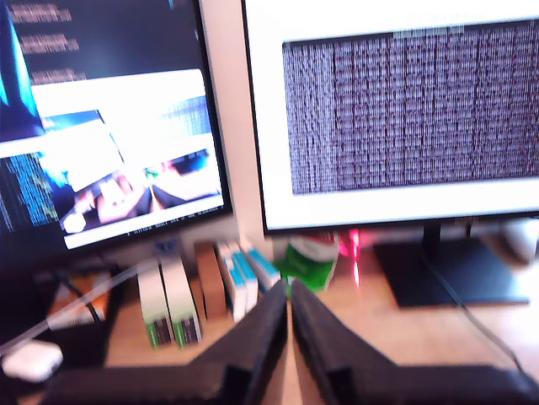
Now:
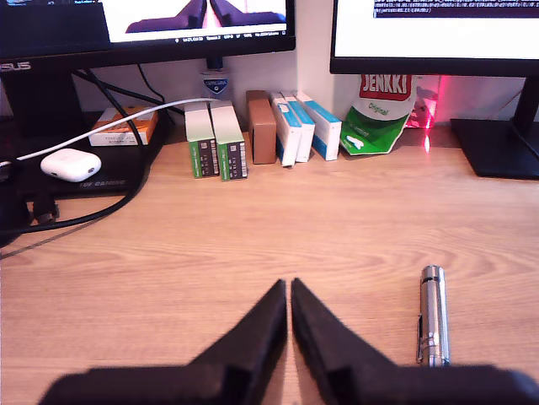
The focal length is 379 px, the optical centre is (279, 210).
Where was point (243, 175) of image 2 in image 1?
[199, 340]
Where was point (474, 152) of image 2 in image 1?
[395, 282]
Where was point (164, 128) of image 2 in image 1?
[118, 292]
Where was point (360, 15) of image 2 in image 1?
[283, 194]
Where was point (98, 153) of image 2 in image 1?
[58, 340]
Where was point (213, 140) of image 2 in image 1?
[168, 316]
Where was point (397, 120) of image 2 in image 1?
[327, 260]
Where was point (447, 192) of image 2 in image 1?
[377, 333]
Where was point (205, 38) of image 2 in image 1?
[153, 226]
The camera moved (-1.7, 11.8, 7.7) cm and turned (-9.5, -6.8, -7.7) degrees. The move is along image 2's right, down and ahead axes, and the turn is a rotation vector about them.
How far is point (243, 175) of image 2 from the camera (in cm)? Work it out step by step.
In image 1: (199, 340)
Lens distortion: small
With the camera's turn undone = (199, 340) rotated by (9.5, 6.8, 7.7) degrees = (236, 263)
Parallax in y = 263 − 175 = 88 px
Pixels from centre = 263 − 210 = 53 px
Depth = (focal length × move down − pixels from centre × move ahead) / parallax = (379 × 11.8 − 53 × 7.7) / 88 = (4472.2 − 408.1) / 88 = 4064.1 / 88 = 46.2 cm
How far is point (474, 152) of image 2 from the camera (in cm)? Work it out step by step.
In image 1: (395, 282)
Lens distortion: small
With the camera's turn undone = (395, 282) rotated by (9.5, 6.8, 7.7) degrees = (436, 238)
Parallax in y = 238 − 152 = 86 px
Pixels from centre = 238 − 210 = 28 px
Depth = (focal length × move down − pixels from centre × move ahead) / parallax = (379 × 11.8 − 28 × 7.7) / 86 = (4472.2 − 215.6) / 86 = 4256.6 / 86 = 49.5 cm
